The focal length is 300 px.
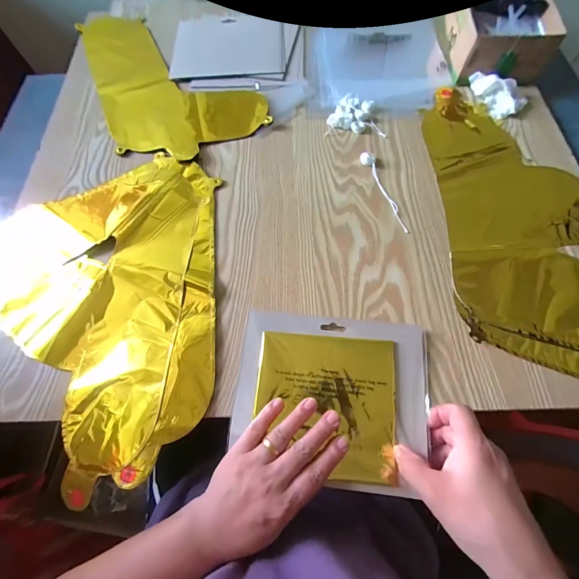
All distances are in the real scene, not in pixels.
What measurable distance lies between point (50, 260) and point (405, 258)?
52.3cm

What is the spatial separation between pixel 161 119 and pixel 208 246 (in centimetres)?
27.0

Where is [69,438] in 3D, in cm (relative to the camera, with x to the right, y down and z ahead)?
(-22.6, 15.3, 31.0)

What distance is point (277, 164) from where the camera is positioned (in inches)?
17.84

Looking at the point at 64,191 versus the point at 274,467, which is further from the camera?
the point at 64,191

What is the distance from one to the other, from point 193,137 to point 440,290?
0.424 m

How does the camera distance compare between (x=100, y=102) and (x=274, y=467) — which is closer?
(x=274, y=467)

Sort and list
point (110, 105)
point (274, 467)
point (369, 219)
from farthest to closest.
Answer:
point (110, 105)
point (369, 219)
point (274, 467)

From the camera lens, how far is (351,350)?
321 mm

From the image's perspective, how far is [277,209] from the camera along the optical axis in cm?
41.8

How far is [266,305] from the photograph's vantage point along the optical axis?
36.0 centimetres

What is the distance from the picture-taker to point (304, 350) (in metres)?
0.325

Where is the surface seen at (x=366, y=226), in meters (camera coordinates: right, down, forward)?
(0.102, -0.083, 0.400)

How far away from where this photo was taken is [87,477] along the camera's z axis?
298mm

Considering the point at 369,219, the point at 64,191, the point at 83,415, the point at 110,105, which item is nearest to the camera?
the point at 83,415

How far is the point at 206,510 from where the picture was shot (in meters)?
0.259

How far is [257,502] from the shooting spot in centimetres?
25.1

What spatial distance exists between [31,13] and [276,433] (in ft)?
4.071

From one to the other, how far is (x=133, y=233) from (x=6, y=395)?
0.225 meters

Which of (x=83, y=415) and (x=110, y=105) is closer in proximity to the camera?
(x=83, y=415)

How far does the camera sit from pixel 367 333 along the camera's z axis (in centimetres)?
33.3

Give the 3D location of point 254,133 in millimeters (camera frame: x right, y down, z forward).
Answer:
(-56, -248, 479)

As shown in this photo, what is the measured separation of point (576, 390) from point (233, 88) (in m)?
0.632
